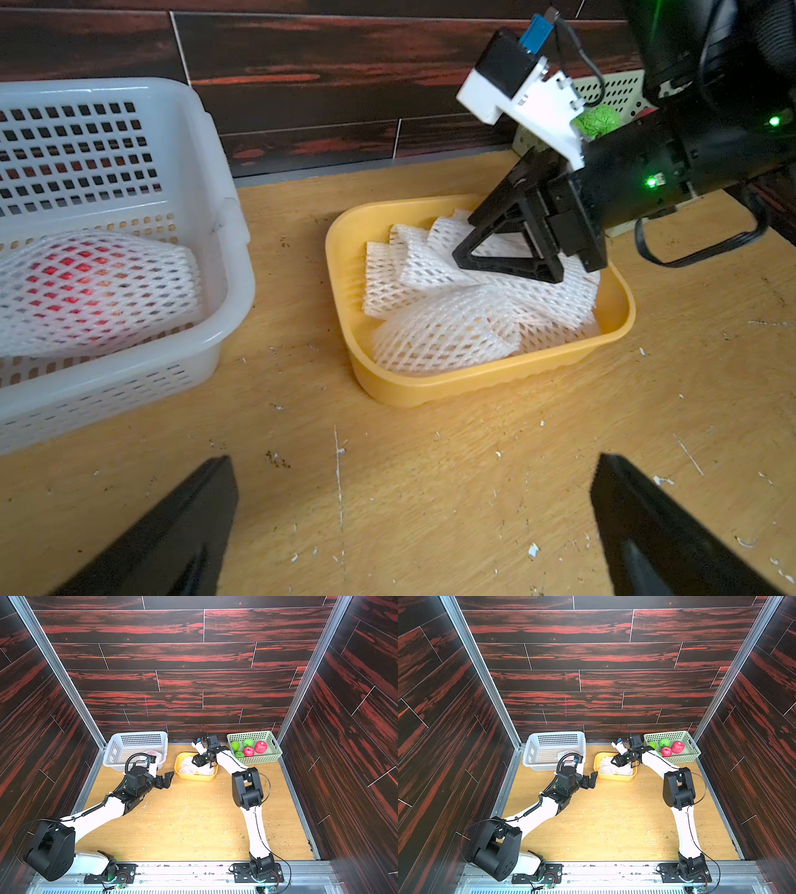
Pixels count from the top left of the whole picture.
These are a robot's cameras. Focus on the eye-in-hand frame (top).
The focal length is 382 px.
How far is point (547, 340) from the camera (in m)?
0.302
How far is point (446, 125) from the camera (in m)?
0.509
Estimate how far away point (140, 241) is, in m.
0.265
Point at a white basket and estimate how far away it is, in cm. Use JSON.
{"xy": [215, 152], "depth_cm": 27.8}
